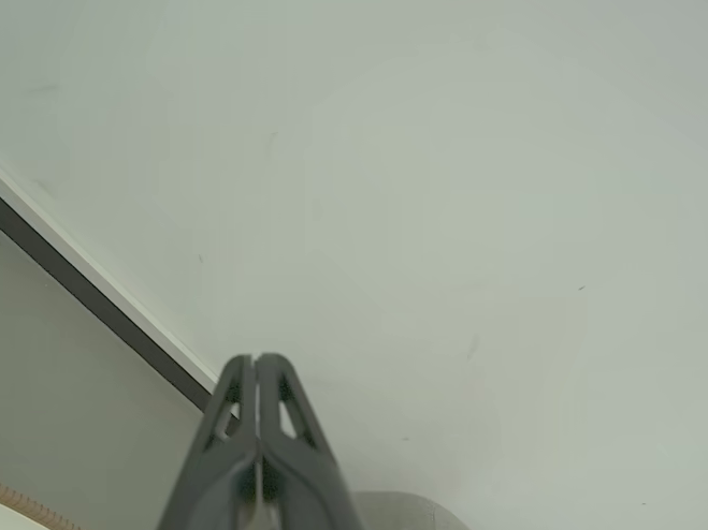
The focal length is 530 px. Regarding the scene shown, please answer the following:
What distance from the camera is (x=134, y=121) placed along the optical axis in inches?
23.90

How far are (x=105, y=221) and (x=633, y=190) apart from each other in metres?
0.662

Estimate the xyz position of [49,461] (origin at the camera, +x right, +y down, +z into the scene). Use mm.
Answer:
(-355, 231, 541)

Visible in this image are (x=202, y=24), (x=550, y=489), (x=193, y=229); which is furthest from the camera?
(x=550, y=489)

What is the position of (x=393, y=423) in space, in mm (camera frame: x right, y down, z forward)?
(68, 272, 903)

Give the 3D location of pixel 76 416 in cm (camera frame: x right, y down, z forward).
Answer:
(-35.6, 19.5, 61.0)

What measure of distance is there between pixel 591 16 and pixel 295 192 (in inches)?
13.88

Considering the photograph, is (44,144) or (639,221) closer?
(44,144)

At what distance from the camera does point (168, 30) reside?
1.854 feet

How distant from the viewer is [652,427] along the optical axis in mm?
944

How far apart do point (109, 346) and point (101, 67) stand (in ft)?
1.282

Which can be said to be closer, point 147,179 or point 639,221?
point 147,179

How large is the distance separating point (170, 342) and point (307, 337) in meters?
0.213

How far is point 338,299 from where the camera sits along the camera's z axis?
2.500 ft

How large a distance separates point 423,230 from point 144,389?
47.2cm

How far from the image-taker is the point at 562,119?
664mm

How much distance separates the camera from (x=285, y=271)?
732 mm

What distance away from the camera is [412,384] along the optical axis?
857 mm

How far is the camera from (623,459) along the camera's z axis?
3.223 ft

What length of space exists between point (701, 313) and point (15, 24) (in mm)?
952

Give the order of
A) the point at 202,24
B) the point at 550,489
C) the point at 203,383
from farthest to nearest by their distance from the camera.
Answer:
1. the point at 550,489
2. the point at 203,383
3. the point at 202,24

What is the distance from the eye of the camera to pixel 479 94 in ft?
2.098

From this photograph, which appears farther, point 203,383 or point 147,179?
point 203,383
